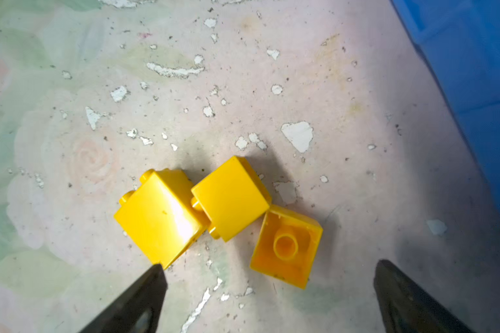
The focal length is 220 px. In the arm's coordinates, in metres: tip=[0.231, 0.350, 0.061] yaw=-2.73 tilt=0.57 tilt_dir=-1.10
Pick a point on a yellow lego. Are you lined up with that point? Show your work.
Yellow lego: at (284, 253)
Spot straight below the gripper: (267, 249)
Gap right in the image ≈ 0.010 m
Gap up in the image ≈ -0.002 m
Image right, in the arm's axes = (cos(yaw), sin(yaw)) = (cos(-2.73), sin(-2.73)) = (-0.916, -0.400)
Image up, in the arm's axes = (-sin(yaw), cos(yaw)) = (0.400, -0.916)
Move = gap right * image right + gap up * image up = 0.010 * (-0.916, -0.400) + (-0.002) * (0.400, -0.916) = (-0.010, -0.002) m
New position = tip + move = (0.231, 0.350) + (-0.010, -0.002) = (0.221, 0.348) m
Length of the move = sqrt((-0.010)^2 + (-0.002)^2) = 0.010 m
Lined up (within 0.02 m)? 0.010 < 0.02, so yes
